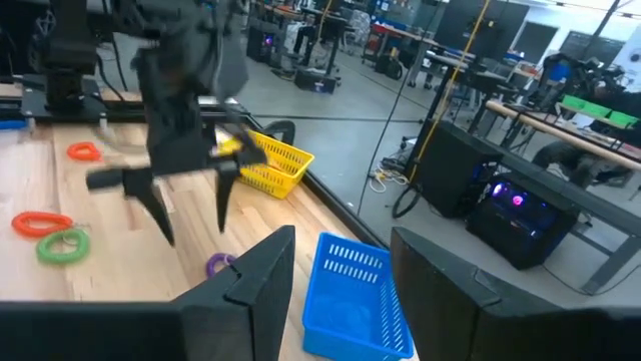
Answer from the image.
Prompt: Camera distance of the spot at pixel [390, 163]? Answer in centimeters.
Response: 288.0

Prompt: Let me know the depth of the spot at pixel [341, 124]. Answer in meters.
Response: 3.585

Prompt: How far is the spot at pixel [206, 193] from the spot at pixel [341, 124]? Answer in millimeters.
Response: 3149

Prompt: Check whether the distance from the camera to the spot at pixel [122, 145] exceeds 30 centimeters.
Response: yes

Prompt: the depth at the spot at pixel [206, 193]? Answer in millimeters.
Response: 535

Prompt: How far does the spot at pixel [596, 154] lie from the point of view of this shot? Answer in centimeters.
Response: 215.6

